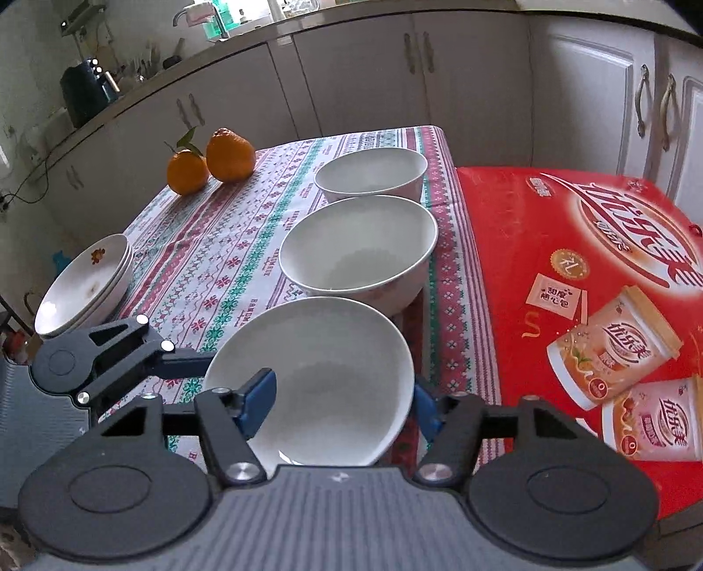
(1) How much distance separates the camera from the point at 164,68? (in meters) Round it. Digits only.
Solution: 1.17
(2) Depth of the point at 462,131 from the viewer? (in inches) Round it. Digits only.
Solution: 38
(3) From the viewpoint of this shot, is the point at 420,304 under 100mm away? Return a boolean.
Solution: False
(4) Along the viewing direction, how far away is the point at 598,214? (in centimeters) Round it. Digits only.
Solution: 27
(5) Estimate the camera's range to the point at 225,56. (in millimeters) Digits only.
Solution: 824
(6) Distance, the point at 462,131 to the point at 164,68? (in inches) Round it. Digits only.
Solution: 57
